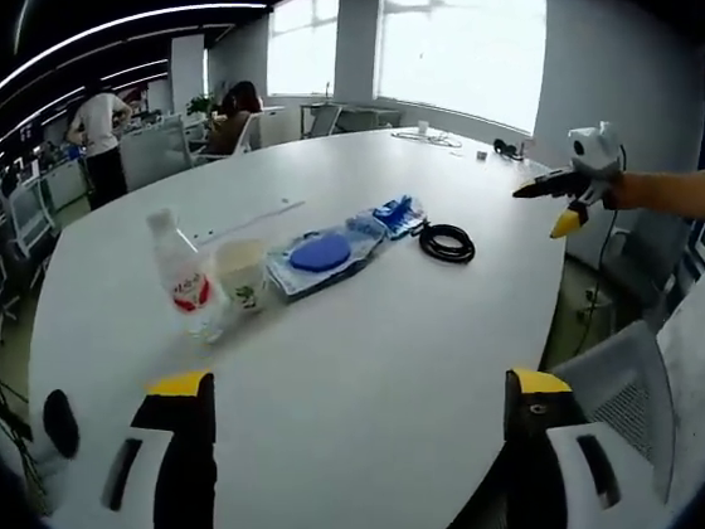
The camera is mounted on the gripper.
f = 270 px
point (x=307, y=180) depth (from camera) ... 74 cm
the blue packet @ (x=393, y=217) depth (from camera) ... 54 cm
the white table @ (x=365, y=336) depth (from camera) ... 32 cm
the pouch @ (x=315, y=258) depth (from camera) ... 43 cm
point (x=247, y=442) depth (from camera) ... 20 cm
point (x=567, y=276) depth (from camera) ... 161 cm
